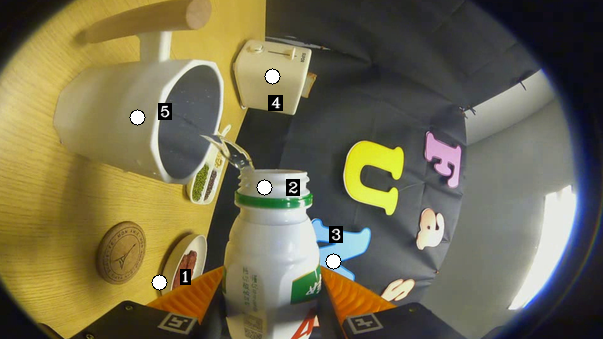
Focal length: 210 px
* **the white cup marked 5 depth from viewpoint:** 62 millimeters.
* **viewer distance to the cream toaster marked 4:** 388 millimeters.
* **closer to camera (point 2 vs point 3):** Point 2.
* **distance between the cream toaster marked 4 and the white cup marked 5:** 381 millimeters.
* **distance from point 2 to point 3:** 785 millimeters.
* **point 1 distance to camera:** 241 millimeters.
